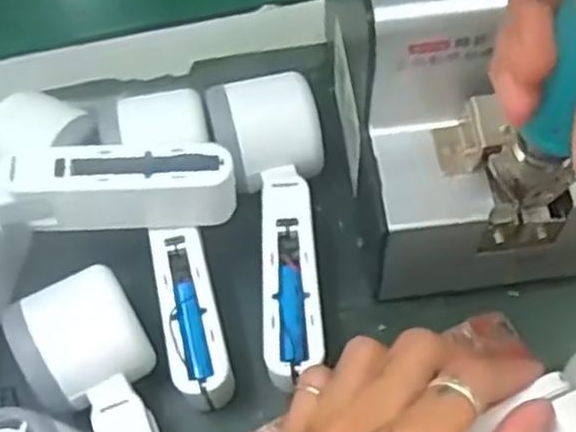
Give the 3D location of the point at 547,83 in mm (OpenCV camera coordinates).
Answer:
(86, -44, 260)

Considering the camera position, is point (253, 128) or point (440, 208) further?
point (253, 128)

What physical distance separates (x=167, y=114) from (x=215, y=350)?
4.95 inches

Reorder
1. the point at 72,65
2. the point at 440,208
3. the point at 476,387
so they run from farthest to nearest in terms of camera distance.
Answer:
the point at 72,65 → the point at 440,208 → the point at 476,387

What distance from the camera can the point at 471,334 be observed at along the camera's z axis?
354 millimetres

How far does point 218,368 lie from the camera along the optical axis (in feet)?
1.168

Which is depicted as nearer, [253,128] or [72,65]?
[253,128]

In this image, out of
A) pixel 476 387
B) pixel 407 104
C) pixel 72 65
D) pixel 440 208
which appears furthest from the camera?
pixel 72 65

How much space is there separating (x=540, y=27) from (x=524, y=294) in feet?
0.631

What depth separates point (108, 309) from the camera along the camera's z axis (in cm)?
36.6

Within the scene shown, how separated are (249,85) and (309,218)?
0.077m

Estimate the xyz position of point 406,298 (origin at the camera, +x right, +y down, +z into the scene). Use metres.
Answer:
(0.062, 0.043, 0.407)

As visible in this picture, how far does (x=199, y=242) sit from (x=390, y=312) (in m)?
0.104

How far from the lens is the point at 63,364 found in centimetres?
34.8

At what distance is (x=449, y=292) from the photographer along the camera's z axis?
0.405 m

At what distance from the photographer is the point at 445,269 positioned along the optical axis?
1.325 feet

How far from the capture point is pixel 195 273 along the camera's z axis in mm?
374

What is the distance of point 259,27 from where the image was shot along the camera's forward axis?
50.3 centimetres

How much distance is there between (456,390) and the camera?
0.923 ft

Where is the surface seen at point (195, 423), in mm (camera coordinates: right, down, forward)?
(-45, 101, 378)

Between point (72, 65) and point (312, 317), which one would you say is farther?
point (72, 65)

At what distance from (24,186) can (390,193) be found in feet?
0.528

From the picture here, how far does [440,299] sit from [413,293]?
1.6cm
